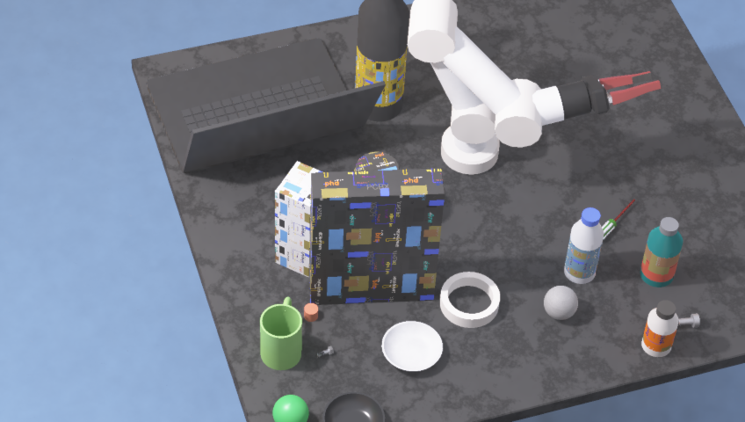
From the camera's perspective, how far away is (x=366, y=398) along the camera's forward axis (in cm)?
301.8

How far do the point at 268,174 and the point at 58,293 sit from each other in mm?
821

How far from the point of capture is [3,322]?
3.907 m

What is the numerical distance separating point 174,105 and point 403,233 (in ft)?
1.985

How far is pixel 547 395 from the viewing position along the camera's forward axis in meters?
3.059

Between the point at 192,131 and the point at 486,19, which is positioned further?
the point at 486,19

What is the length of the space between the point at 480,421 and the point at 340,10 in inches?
67.65

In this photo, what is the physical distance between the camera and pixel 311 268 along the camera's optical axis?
3079 mm

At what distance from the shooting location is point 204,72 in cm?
346.4

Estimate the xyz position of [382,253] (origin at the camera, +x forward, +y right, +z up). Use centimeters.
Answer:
(306.0, 1.6, -6.9)

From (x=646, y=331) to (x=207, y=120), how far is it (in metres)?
0.874

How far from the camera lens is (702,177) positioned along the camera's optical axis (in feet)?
11.040

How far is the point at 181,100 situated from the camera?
3.418m

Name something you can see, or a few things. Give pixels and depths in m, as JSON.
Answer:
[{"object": "screwdriver", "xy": [612, 222], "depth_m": 3.270}]

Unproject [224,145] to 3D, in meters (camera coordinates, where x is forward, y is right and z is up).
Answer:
(3.239, -0.253, 0.112)

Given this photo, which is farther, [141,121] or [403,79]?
[141,121]

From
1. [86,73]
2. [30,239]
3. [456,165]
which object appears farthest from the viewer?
[86,73]

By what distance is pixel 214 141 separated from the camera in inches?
126.03
